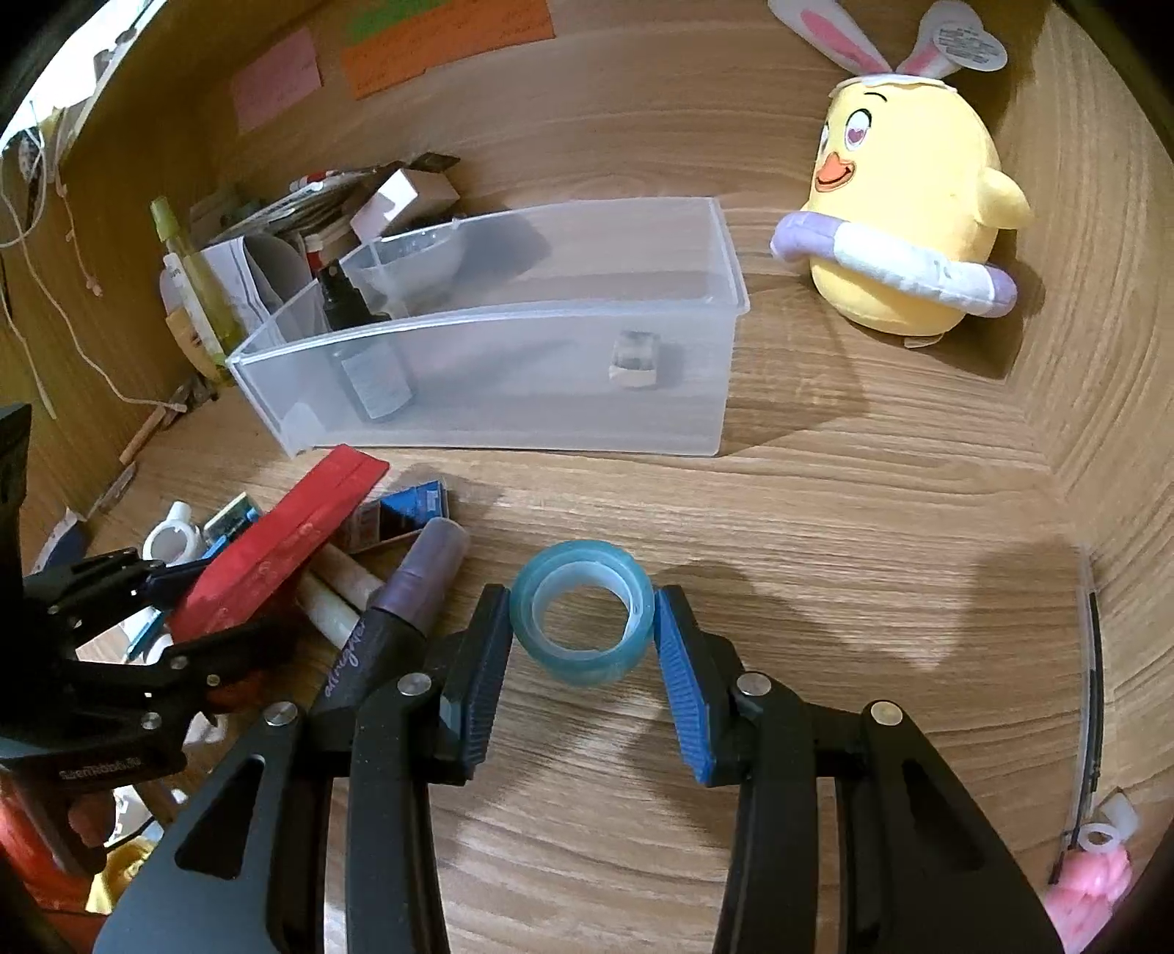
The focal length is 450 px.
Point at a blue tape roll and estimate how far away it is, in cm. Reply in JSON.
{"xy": [572, 564], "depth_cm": 12.6}
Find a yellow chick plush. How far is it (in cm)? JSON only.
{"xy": [910, 200], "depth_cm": 14.7}
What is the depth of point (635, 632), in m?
0.11
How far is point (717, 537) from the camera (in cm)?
16.4
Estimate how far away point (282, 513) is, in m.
0.16
